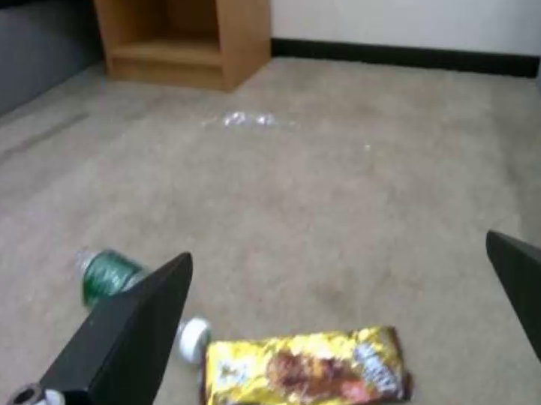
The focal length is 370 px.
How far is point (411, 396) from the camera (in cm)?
35.8
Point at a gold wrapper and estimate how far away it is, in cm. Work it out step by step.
Pixel: (285, 379)
Opposite edges: (202, 385), (404, 367)
Size in the image = √((404 - 202)² + (385 - 367)²) = 203 px
True size ≈ 19.6 cm
Depth = focal length × true size / size in the image = 370 × 19.6 / 203 = 35.7 cm
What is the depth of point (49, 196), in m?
0.629
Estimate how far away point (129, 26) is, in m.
1.120
